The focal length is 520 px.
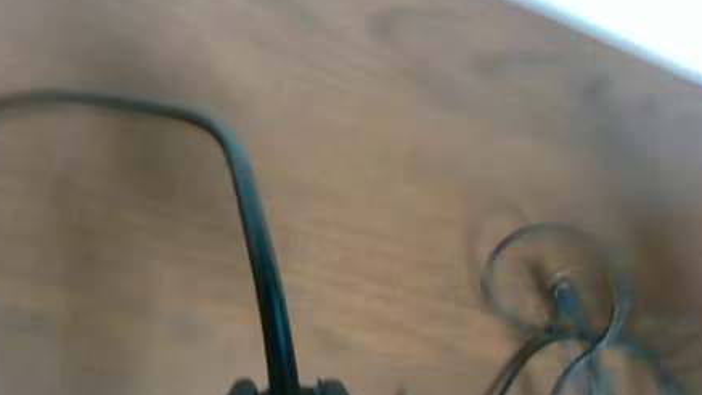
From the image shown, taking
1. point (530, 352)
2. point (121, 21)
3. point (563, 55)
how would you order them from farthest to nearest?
point (563, 55)
point (530, 352)
point (121, 21)

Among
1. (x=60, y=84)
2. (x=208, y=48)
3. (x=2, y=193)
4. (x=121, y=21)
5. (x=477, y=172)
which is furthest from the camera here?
(x=477, y=172)

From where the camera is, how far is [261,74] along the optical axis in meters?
0.345

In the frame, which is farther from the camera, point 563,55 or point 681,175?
point 681,175

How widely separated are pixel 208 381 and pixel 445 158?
242mm

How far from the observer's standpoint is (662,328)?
0.479m

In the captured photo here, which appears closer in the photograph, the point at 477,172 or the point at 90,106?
the point at 90,106

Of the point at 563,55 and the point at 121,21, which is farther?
the point at 563,55

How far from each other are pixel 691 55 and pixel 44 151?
26.94 inches

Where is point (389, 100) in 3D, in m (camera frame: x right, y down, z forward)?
(0.027, -0.071, 0.398)

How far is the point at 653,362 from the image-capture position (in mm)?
457

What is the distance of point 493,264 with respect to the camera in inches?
15.64

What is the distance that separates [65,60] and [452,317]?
0.289 meters

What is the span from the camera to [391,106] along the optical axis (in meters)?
0.397

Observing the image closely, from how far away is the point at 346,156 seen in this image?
1.177ft

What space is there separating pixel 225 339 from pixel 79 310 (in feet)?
0.250

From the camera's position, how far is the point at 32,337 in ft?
0.736

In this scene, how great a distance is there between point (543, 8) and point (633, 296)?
28.9 centimetres

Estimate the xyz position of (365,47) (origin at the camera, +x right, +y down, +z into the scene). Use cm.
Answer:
(0.9, -11.3, 40.4)

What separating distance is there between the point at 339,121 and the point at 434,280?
127 mm

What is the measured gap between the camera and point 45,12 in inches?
11.05

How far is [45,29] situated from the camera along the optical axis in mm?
277

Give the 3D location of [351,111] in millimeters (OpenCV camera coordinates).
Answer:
(-1, -60, 374)
